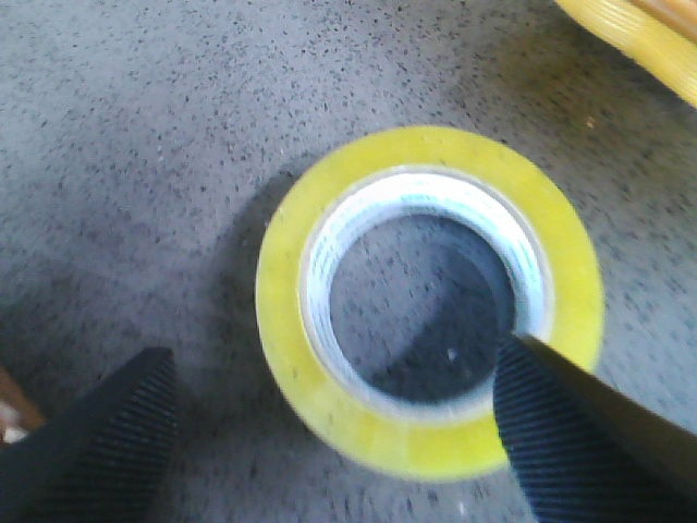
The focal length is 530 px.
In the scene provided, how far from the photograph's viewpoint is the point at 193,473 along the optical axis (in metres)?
0.213

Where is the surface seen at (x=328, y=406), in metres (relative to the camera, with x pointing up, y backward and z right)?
(-0.057, -0.181, -0.007)

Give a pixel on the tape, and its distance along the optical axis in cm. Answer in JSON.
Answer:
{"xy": [285, 295], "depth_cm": 19.2}

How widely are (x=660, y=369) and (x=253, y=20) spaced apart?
0.789 ft

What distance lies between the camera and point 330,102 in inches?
10.00

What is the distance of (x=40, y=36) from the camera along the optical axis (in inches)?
11.20

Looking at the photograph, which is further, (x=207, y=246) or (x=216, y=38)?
(x=216, y=38)

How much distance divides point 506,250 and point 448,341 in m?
0.045

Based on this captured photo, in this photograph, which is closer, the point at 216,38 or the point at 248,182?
the point at 248,182

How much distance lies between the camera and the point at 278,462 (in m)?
0.215

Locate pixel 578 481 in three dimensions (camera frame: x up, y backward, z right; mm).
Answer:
(-36, -80, 34)

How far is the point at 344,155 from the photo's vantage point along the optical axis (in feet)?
0.680

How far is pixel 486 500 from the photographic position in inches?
8.03

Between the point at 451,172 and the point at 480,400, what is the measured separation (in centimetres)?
8.2

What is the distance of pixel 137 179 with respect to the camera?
0.255 metres

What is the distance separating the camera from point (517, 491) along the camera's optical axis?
203 mm

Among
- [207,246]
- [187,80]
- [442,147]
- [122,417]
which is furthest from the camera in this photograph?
[187,80]

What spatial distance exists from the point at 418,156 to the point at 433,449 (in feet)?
0.341
